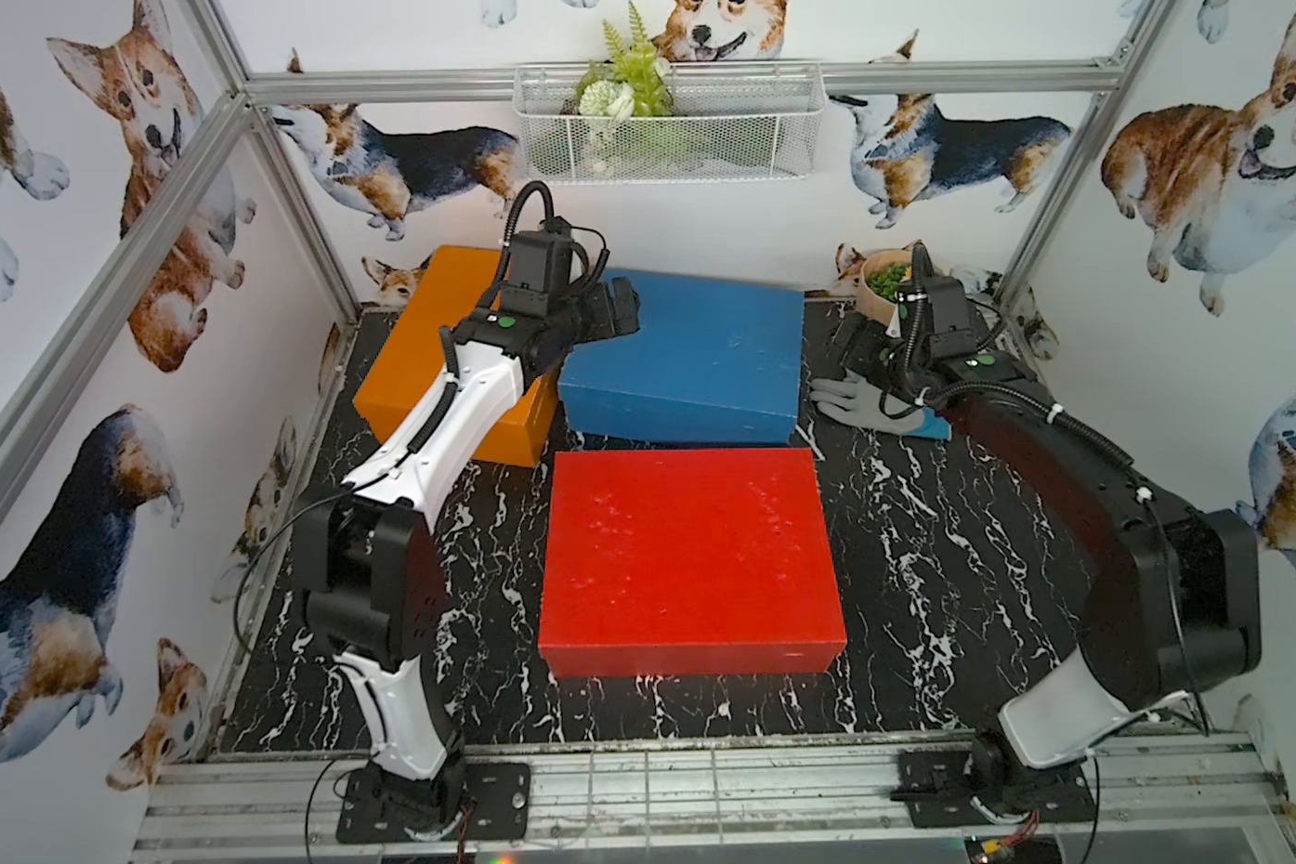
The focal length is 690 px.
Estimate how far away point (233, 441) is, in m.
0.78
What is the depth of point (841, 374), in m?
1.12
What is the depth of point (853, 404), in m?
1.06
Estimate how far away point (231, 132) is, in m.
0.91
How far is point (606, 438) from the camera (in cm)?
106.1
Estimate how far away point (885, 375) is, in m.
0.77
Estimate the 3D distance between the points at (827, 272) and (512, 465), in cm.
65.1
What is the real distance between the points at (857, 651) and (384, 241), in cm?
94.8
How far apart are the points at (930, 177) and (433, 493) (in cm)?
92.7
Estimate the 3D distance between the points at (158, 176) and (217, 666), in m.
0.61
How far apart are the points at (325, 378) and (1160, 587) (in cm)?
116.9
